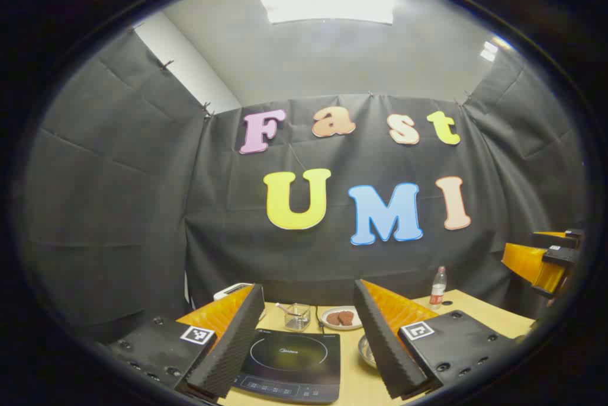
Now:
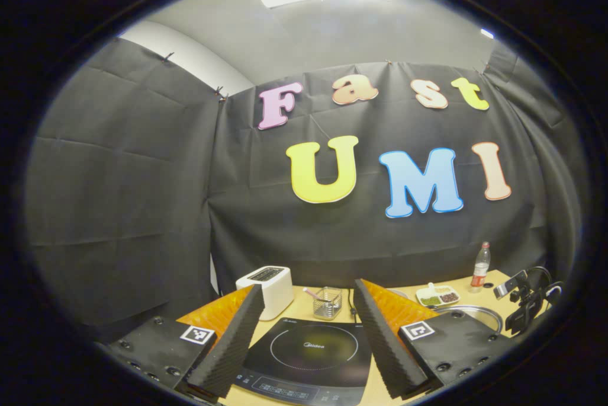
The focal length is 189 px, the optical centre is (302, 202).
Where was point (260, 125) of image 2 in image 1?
[241, 150]
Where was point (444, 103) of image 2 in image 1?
[415, 139]
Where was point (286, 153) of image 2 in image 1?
[263, 180]
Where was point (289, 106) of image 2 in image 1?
[270, 134]
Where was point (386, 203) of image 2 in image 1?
[351, 231]
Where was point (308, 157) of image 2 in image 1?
[283, 186]
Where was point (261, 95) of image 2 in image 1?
[246, 118]
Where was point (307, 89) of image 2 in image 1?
[290, 117]
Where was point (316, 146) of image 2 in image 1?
[292, 176]
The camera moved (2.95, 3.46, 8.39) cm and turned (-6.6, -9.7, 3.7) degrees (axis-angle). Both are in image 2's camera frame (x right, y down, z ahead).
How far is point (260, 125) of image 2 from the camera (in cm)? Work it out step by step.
Match in image 1: (241, 150)
Lens distortion: too large to triangulate
Estimated depth ≈ 104.4 cm
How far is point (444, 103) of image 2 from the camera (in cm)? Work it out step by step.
Match in image 1: (415, 139)
Lens distortion: too large to triangulate
Estimated depth ≈ 67.5 cm
